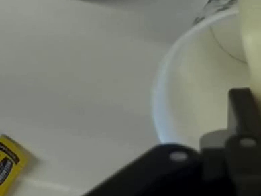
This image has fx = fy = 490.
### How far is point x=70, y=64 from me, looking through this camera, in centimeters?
~33 centimeters.

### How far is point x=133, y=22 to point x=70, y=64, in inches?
~2 inches.

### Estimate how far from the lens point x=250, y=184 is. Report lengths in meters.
~0.10 meters.

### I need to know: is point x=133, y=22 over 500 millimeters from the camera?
No.

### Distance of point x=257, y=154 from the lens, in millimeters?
~120 millimeters.

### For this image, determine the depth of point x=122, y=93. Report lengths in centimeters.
~33 centimeters.

